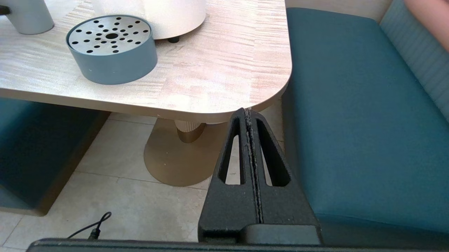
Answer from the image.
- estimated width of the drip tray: 4.4 in
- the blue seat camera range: 26.6 in
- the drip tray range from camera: 12.3 in
